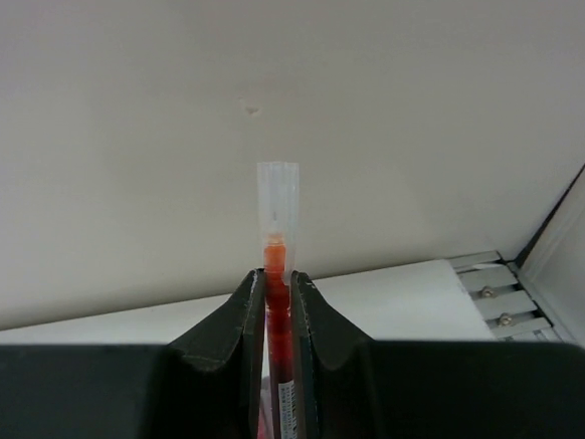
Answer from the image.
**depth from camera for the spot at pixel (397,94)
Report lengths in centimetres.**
It's 23.9 cm away.

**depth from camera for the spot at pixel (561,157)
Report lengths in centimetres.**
It's 32.7 cm away.

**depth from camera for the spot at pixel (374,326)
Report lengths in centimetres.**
It's 32.5 cm away.

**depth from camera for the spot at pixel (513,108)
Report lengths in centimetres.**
It's 27.2 cm away.

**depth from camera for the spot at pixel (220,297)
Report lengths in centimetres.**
It's 33.4 cm away.

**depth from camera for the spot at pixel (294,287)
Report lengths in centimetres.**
It's 12.4 cm away.

